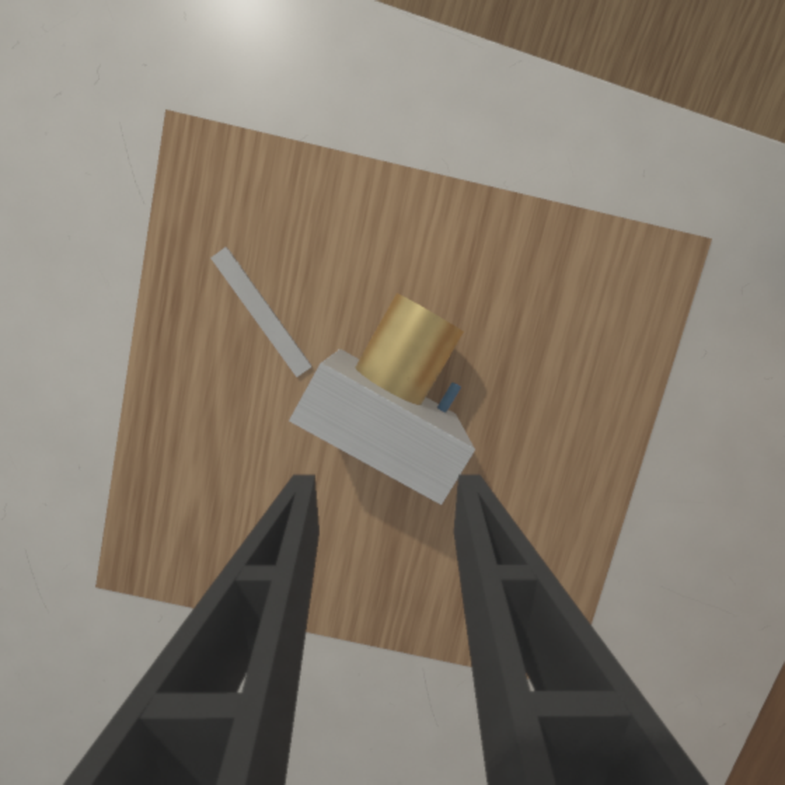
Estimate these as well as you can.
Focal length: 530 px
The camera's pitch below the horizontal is 81 degrees.
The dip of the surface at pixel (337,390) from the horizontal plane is 0 degrees.
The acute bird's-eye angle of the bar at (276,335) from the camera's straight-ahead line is 38 degrees.
